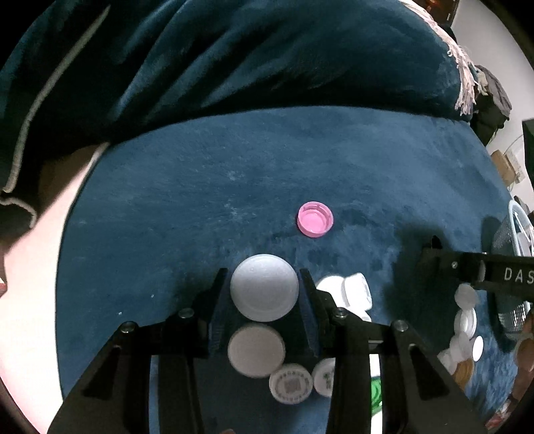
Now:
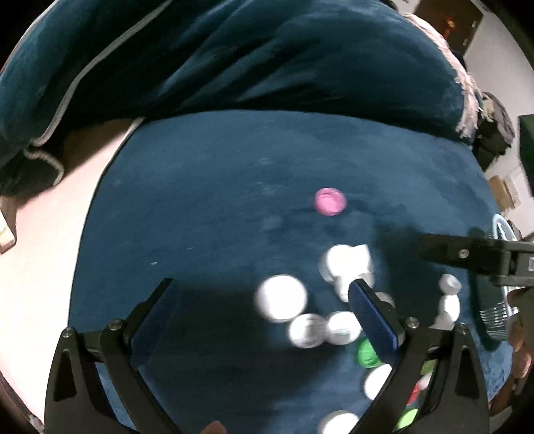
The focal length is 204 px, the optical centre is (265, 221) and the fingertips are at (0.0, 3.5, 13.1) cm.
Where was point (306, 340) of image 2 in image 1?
[289, 395]
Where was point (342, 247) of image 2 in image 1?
[334, 278]
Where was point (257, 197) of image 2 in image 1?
[225, 224]
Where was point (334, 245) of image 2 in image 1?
[324, 277]
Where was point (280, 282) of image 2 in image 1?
[253, 333]
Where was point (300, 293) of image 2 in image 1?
[278, 345]
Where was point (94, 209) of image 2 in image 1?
[64, 254]
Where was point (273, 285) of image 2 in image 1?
[245, 337]
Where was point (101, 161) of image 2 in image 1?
[68, 198]
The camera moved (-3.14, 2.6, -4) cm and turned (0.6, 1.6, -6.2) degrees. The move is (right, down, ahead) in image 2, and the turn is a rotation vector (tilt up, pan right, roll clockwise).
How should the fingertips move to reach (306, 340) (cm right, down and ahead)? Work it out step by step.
In image 1: (289, 395)
Lens distortion: too large to triangulate
Depth by eye ≈ 14.1 cm
Right of the camera ≈ 3.3 cm
Down from the camera ≈ 9.5 cm
From the fingertips = (right, down, depth) - fingertips = (3.3, 9.5, 14.1) - (0.0, 3.5, 13.1) = (3.3, 6.0, 1.0) cm
Between the fingers? no
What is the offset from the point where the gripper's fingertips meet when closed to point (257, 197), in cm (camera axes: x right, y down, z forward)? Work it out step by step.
In image 1: (225, 224)
Lens distortion: small
Without the rotation = (225, 224) rotated by (-0.6, -1.6, 6.2) degrees = (219, 221)
Shift in x = 219 - 257 = -38 px
Pixels from centre = 219 - 265 = -46 px
Depth = (focal length × move right - pixels from centre × move ahead) / shift = (204 × (-3.14) - (-46) × (-4)) / (-38) = (-640.56 - 184) / (-38) = -824.56 / (-38) = 21.7 cm
Right of the camera = (x - centre x) × depth / focal length = (257 - 265) × 21.7 / 204 = -0.9 cm
Down from the camera = (y - centre y) × depth / focal length = (197 - 221) × 21.7 / 204 = -2.6 cm
From the fingertips = (right, down, depth) - fingertips = (-0.9, -2.6, 21.7) - (0.0, 3.5, 13.1) = (-0.9, -6.1, 8.6) cm
Between the fingers? no
